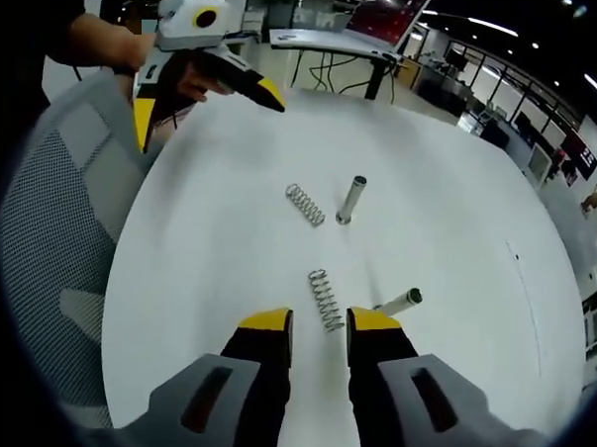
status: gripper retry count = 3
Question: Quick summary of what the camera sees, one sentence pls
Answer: A wrist or gripper camera looks over a white table with two coil springs and two metal pins on it, with another yellow-tipped gripper at upper left and an office in the background.

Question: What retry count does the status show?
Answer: 3 retries

Question: Give me the depth of the spot at pixel (159, 357). In inches, please. Answer in a sentence.
Answer: The spot at pixel (159, 357) is at a depth of 4.5 inches.

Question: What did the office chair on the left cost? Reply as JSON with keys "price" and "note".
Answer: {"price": null, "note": "can't tell the price from the photo"}

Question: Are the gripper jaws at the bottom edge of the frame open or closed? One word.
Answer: Open

Question: What's the z-distance of the leaning pin located at (399, 304) from the camera, in inches? Answer in a sentence.
Answer: The camera sees the leaning pin located at (399, 304) at a depth of 4.8 inches.

